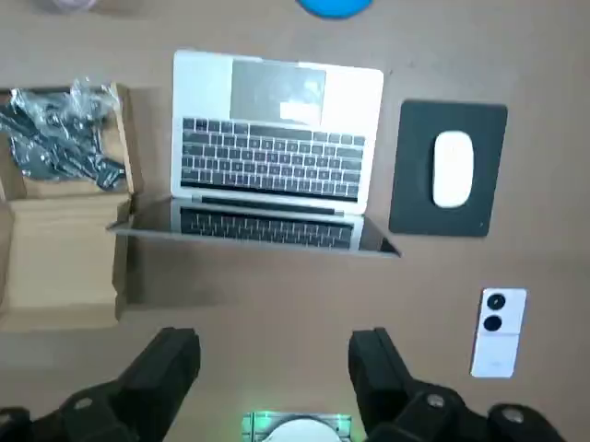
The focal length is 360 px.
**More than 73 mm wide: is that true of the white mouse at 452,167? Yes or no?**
No

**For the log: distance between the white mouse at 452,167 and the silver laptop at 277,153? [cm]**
26.2

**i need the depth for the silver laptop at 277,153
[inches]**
21.2

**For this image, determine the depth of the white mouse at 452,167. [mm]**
527

